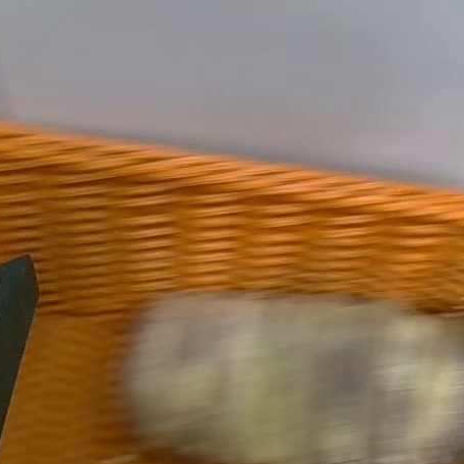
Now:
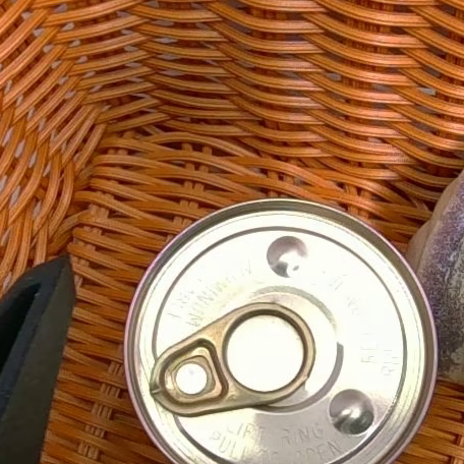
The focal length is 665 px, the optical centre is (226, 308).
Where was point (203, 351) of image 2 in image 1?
out of view
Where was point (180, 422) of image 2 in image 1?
out of view
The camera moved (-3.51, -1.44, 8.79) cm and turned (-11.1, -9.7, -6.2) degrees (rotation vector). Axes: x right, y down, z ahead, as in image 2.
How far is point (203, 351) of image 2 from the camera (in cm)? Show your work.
Match in image 1: out of view, so can't triangulate
Depth ~ 14.6 cm
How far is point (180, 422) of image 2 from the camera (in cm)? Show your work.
Match in image 1: out of view, so can't triangulate
Depth ~ 14.4 cm
